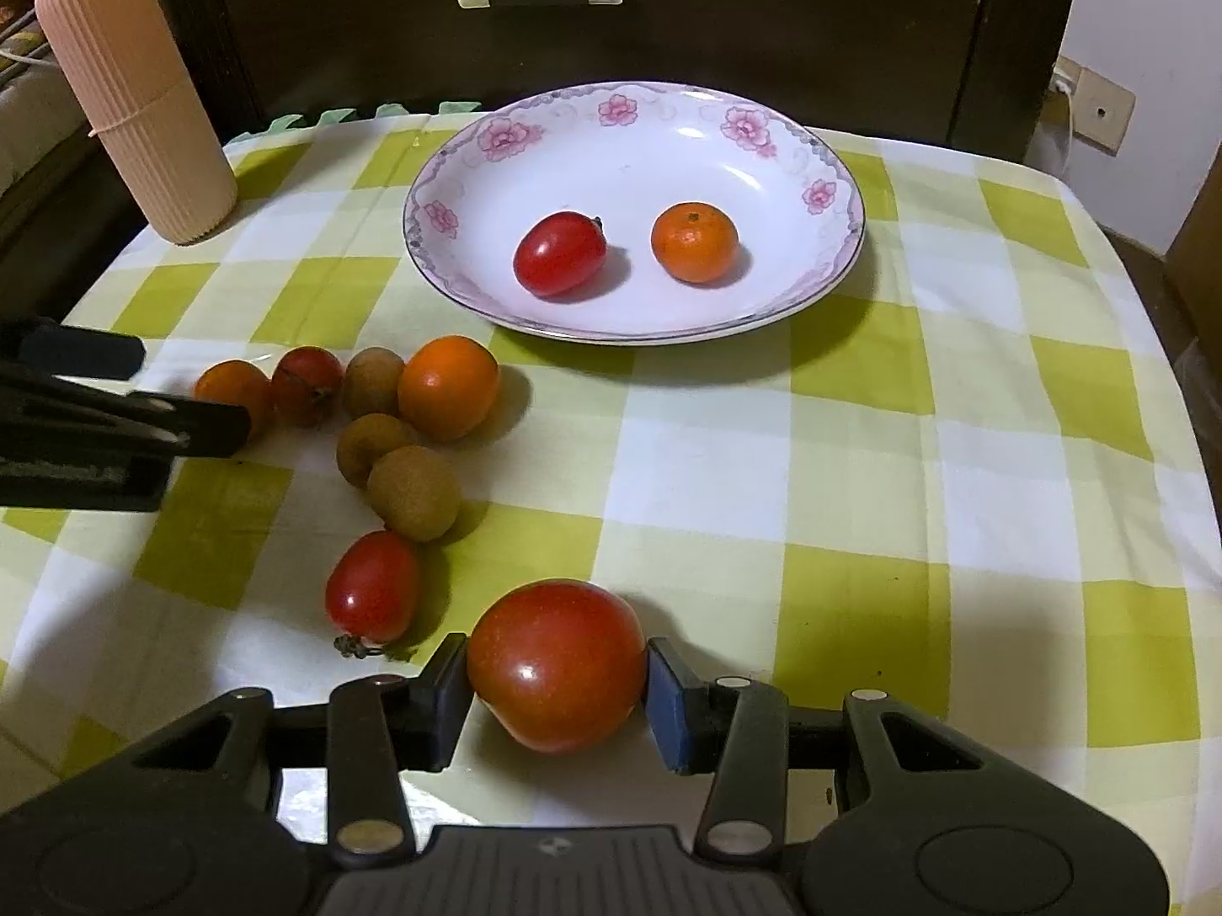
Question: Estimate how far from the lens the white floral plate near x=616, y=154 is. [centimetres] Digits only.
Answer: 26.3

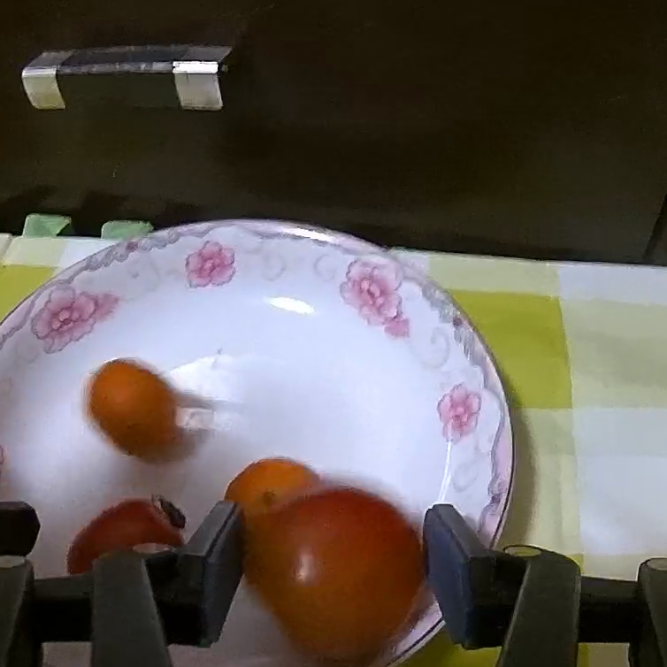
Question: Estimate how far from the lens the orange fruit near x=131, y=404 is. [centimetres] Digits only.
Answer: 20.2

